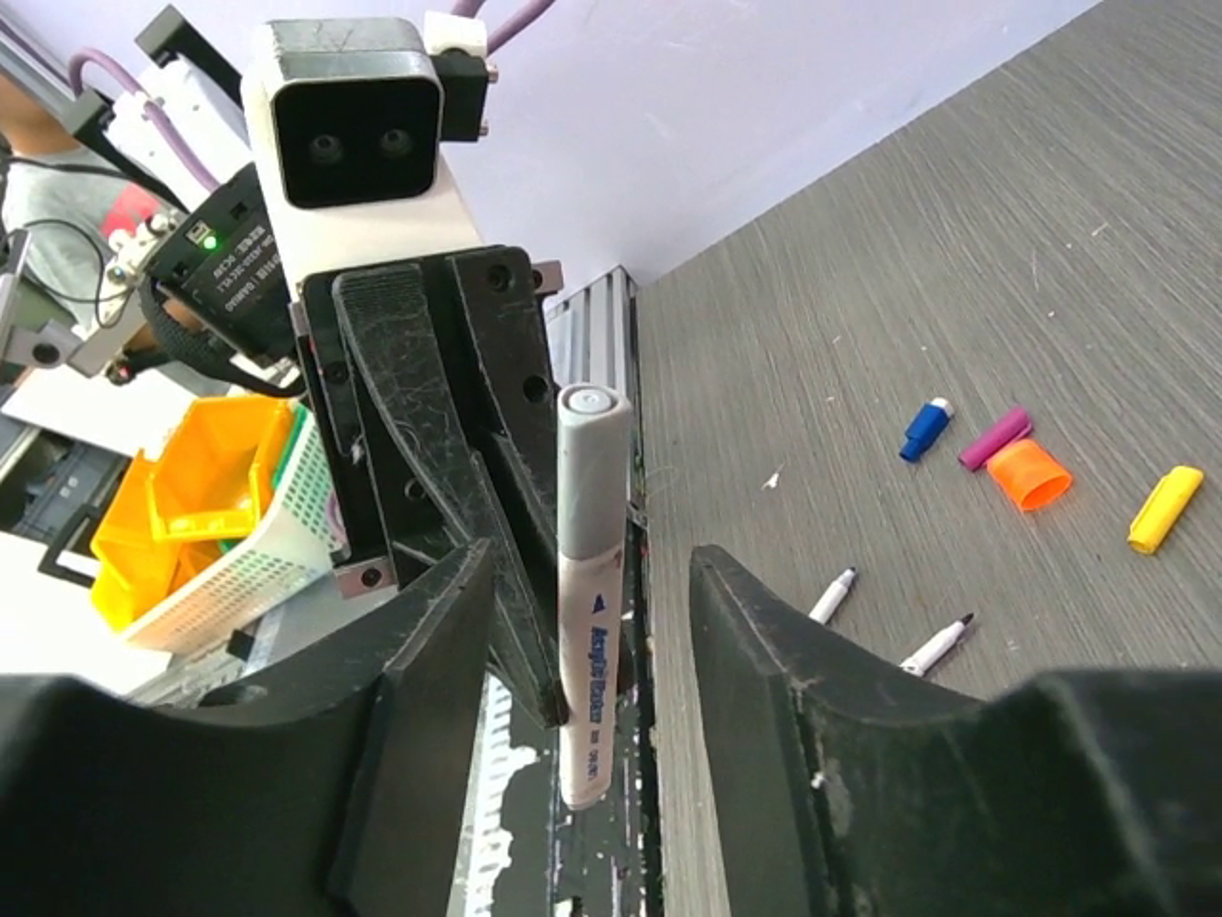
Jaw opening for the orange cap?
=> 1.3 inches
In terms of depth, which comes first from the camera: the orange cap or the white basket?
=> the orange cap
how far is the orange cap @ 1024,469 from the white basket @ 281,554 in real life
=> 26.1 inches
